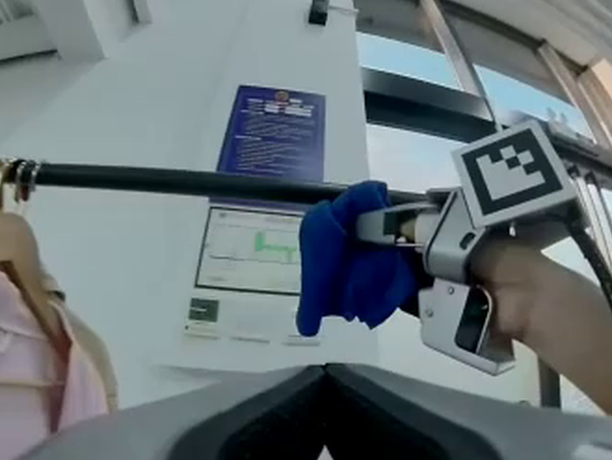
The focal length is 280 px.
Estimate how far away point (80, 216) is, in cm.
61.4
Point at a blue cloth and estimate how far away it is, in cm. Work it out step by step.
Location: (348, 278)
Opposite edges: (341, 197), (359, 318)
Apparent size = √((359 − 341)² + (318 − 197)²) = 122 px
Real size ≈ 10.8 cm
Depth = focal length × real size ÷ apparent size = 280 × 10.8 ÷ 122 = 24.8 cm
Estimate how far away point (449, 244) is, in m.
0.17
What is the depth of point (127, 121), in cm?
74.8
